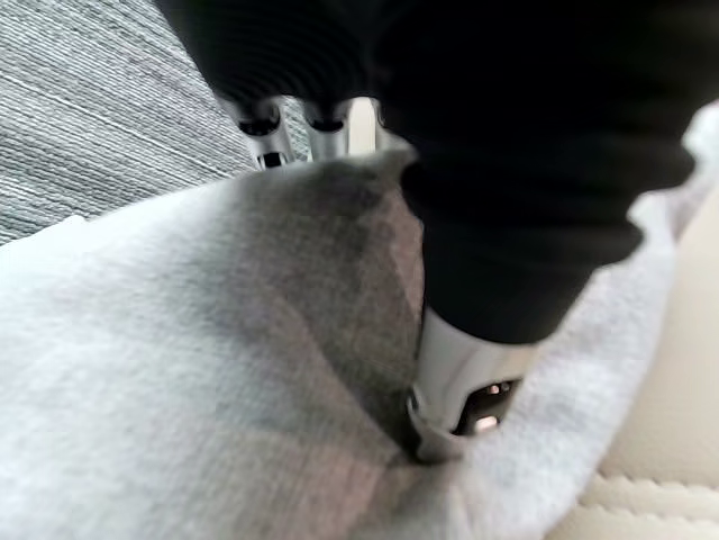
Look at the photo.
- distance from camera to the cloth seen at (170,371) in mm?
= 76
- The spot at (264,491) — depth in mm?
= 71
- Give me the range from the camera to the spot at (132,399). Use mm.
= 72
